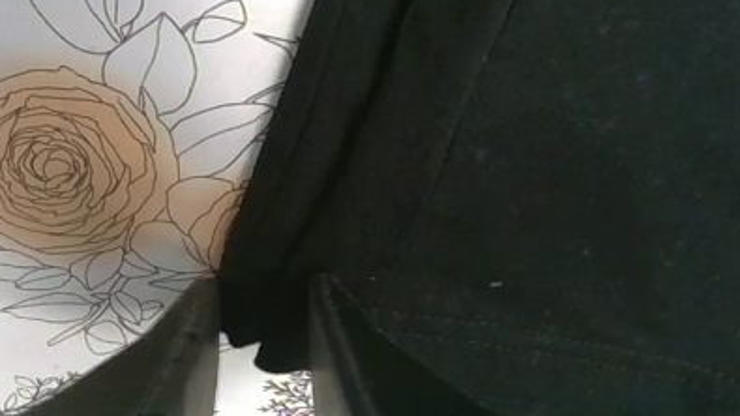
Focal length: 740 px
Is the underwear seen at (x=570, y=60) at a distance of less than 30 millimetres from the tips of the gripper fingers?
no
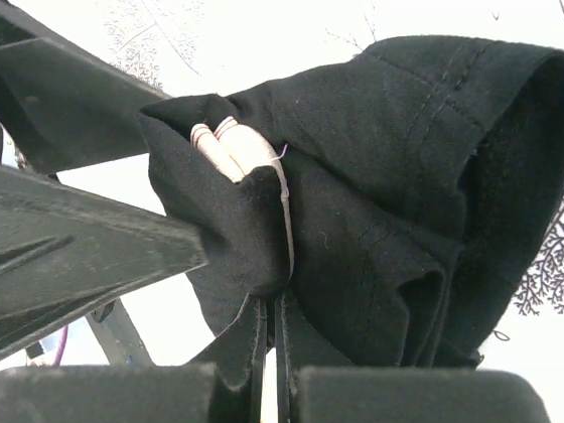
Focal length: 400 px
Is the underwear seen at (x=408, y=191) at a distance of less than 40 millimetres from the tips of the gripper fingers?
no
